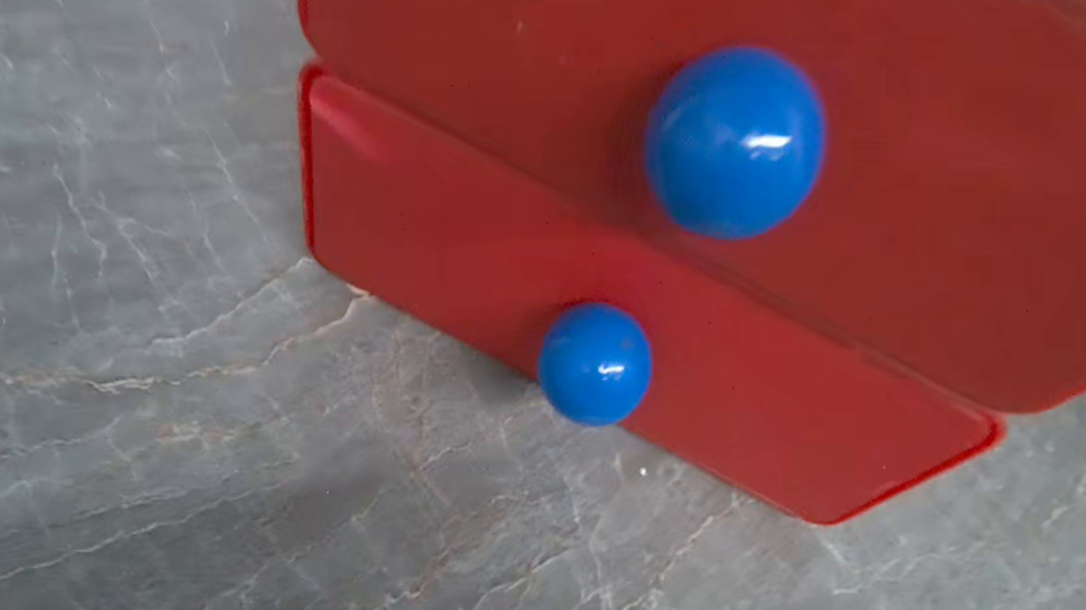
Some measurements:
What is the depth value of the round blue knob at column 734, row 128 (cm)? 10.7 centimetres
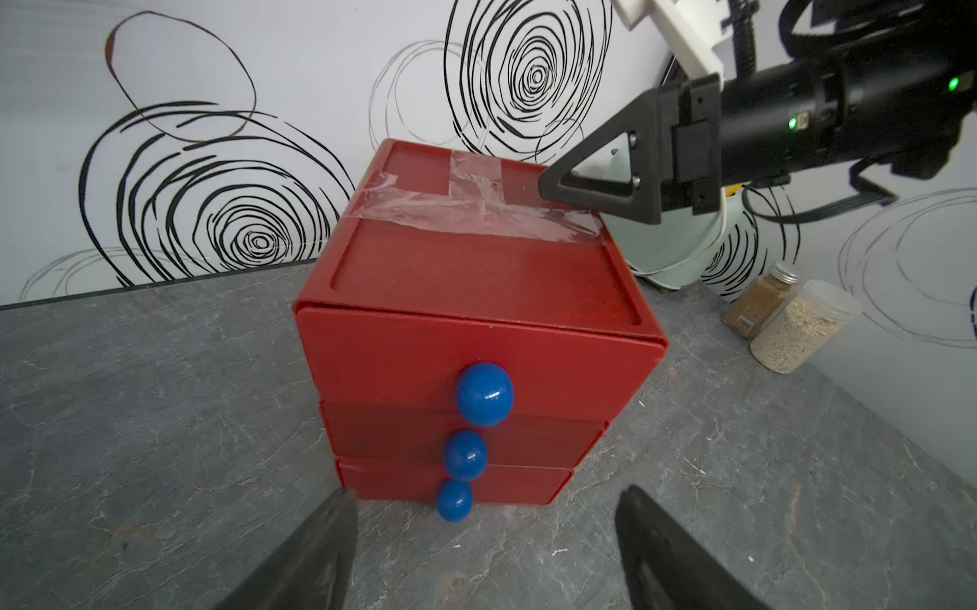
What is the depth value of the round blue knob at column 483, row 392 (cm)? 16.8 centimetres
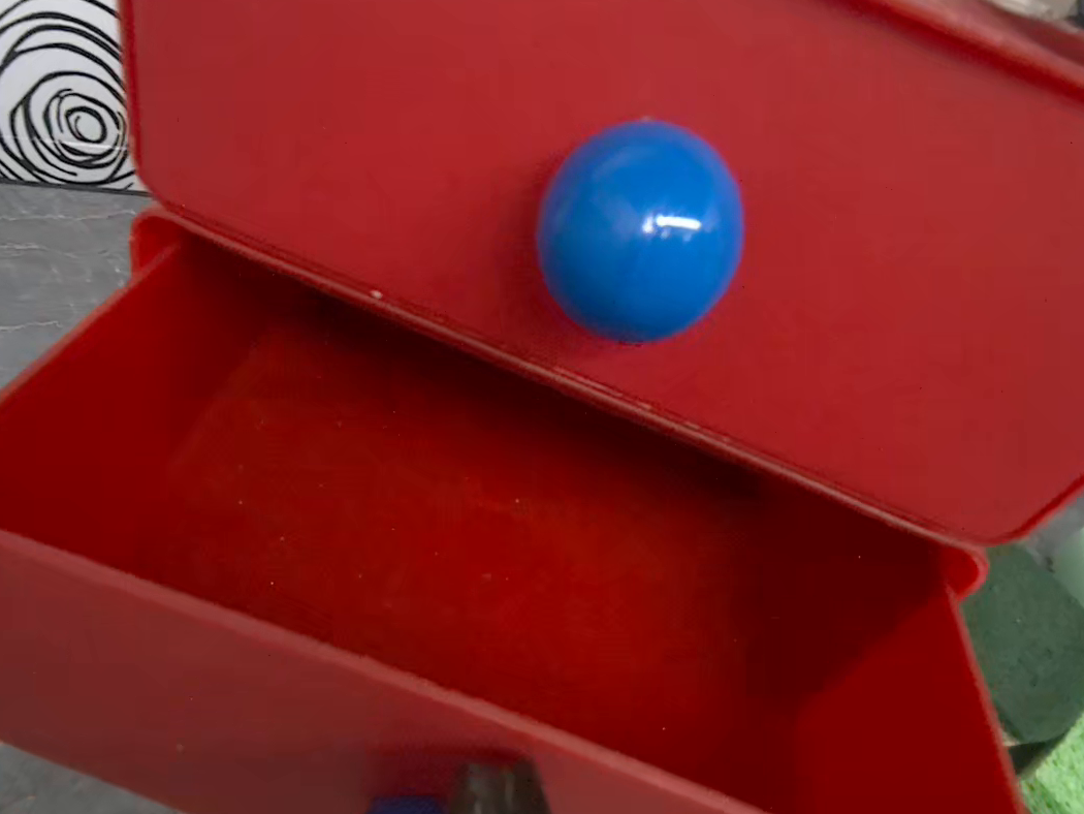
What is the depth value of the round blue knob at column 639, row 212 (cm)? 9.1 centimetres
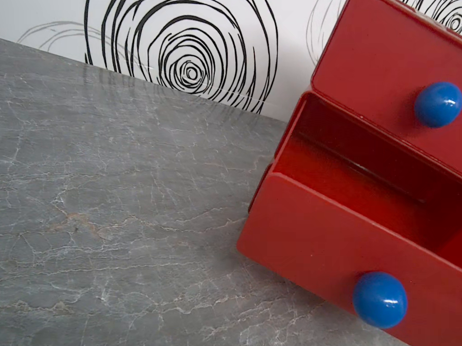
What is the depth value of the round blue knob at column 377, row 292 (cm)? 17.1 centimetres
